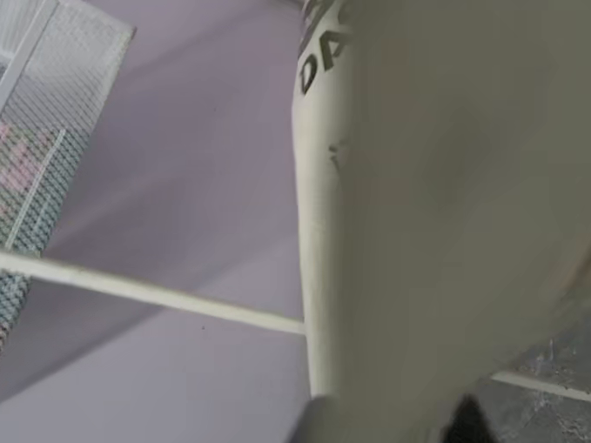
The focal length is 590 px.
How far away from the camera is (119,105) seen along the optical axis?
1.813ft

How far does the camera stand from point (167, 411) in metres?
0.544

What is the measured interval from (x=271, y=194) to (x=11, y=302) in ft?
0.907

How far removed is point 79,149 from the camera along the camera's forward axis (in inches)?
15.54

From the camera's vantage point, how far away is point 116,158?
54.7 centimetres

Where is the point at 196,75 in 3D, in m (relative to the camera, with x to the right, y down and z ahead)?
(-0.095, -0.139, 0.586)

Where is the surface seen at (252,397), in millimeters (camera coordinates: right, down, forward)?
(-32, 140, 577)

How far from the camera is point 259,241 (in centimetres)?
59.6

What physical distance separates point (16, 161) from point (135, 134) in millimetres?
183

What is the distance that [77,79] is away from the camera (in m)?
0.391

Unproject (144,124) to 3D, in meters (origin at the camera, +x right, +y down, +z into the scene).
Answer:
(-0.136, -0.088, 0.560)

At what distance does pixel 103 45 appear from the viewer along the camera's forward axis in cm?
39.6

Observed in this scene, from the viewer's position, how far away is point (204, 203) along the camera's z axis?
576 millimetres

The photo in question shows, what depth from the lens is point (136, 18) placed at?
1.867ft
